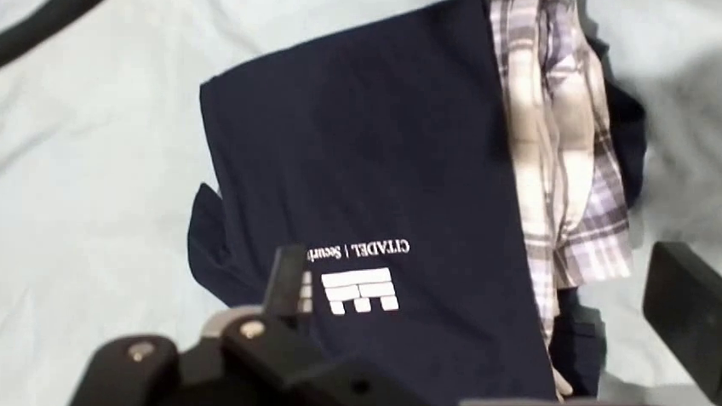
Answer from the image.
### Which of these is closer to the viewer: point (478, 86) or point (276, 193)?
(A) point (478, 86) (B) point (276, 193)
A

### Which of these is closer to the viewer: point (588, 150) or point (84, 203)?
(A) point (588, 150) (B) point (84, 203)
A

### is the plaid shirt at (572, 131) closer than 50 cm to the camera
(A) Yes (B) No
A

### Please estimate how far the plaid shirt at (572, 131) lies from point (701, 15).
(A) 16.2 cm (B) 4.9 cm (C) 7.3 cm (D) 10.9 cm
D

### What depth would a depth sensor at the camera report for point (312, 147)?
(A) 39.2 cm (B) 65.7 cm
A

